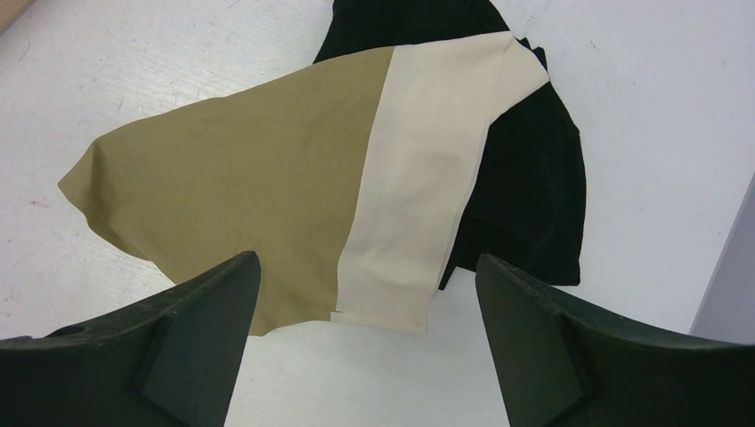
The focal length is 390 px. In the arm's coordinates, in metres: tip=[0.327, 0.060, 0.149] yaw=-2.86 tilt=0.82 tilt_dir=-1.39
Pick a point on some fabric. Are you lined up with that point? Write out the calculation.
Fabric: at (310, 171)
Where the gripper would land if lowered straight down: (352, 230)
Offset right in the image ≈ -0.027 m
Offset up in the image ≈ 0.039 m
Image right, in the arm's axes = (cos(yaw), sin(yaw)) = (cos(-2.86), sin(-2.86)) = (-0.961, -0.278)
Image up, in the arm's axes = (-sin(yaw), cos(yaw)) = (0.278, -0.961)
Move = offset right × image right + offset up × image up = -0.027 × (-0.961, -0.278) + 0.039 × (0.278, -0.961) = (0.037, -0.030) m
Target = tip + move = (0.327, 0.060) + (0.037, -0.030) = (0.364, 0.030) m
Distance to move = √(0.037² + (-0.030)²) = 0.048 m
Lined up (within 0.02 m)? 0.048 ≥ 0.02, so no
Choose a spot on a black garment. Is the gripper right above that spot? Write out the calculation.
Black garment: at (523, 220)
Where the gripper would land if lowered straight down: (352, 230)
Offset right in the image ≈ 0.122 m
Offset up in the image ≈ 0.005 m
Image right, in the arm's axes = (cos(yaw), sin(yaw)) = (cos(-2.86), sin(-2.86)) = (-0.961, -0.278)
Image up, in the arm's axes = (-sin(yaw), cos(yaw)) = (0.278, -0.961)
Move = offset right × image right + offset up × image up = 0.122 × (-0.961, -0.278) + 0.005 × (0.278, -0.961) = (-0.116, -0.039) m
Target = tip + move = (0.327, 0.060) + (-0.116, -0.039) = (0.211, 0.021) m
Distance to move = √((-0.116)² + (-0.039)²) = 0.122 m
Lined up (within 0.02 m)? 0.122 ≥ 0.02, so no
